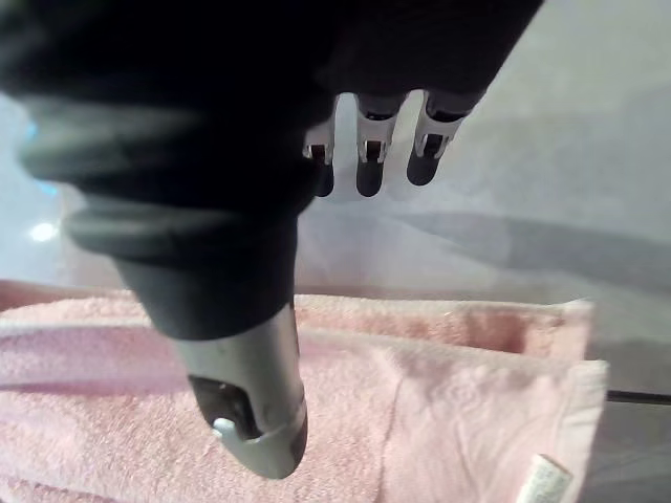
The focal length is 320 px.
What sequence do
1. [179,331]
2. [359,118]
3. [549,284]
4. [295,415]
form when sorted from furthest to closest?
[549,284] → [359,118] → [295,415] → [179,331]

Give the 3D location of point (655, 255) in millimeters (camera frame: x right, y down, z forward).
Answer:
(224, -5, 211)

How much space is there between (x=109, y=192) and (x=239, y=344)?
0.040 m

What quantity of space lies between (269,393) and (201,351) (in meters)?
0.022

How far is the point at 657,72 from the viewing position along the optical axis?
0.555 ft

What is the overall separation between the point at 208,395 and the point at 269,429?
0.072ft

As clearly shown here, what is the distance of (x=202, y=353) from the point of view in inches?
2.78

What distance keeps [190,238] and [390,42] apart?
0.052 metres

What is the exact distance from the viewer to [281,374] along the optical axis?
8.1 cm

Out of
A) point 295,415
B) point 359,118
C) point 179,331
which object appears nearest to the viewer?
point 179,331

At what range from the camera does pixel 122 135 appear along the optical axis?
4.0cm

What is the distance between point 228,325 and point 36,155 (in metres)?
0.041

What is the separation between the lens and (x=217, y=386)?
0.248 ft

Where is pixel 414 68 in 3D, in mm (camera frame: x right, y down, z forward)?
(20, -44, 72)

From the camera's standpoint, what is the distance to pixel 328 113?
0.059 meters

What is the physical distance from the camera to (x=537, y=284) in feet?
0.710

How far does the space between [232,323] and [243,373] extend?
0.016 meters

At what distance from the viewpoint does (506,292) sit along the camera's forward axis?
217 mm

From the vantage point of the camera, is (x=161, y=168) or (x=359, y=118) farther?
(x=359, y=118)

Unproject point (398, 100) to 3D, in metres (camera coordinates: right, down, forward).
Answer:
(0.030, -0.067, 0.130)

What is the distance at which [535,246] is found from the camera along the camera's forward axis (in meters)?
0.210

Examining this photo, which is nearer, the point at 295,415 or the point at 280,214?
the point at 280,214

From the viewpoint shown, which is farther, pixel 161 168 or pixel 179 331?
pixel 179 331
